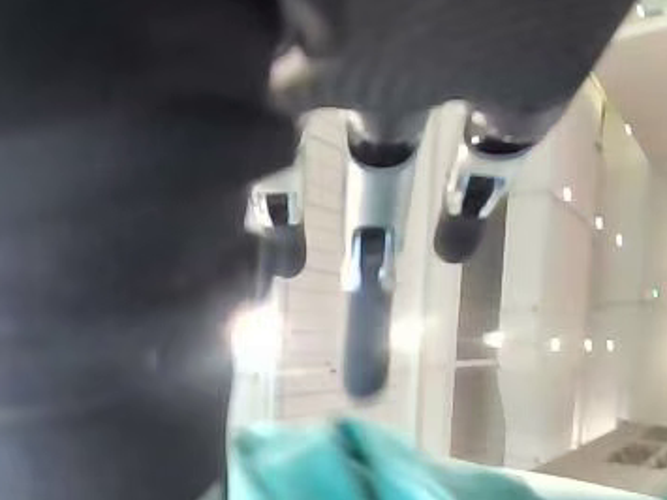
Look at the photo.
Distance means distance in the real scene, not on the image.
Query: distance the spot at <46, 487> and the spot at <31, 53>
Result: Roughly 4 cm
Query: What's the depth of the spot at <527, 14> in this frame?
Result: Roughly 8 cm
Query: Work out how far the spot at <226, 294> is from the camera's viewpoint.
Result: Roughly 7 cm
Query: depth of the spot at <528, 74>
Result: Roughly 8 cm
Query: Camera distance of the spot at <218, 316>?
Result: Roughly 7 cm
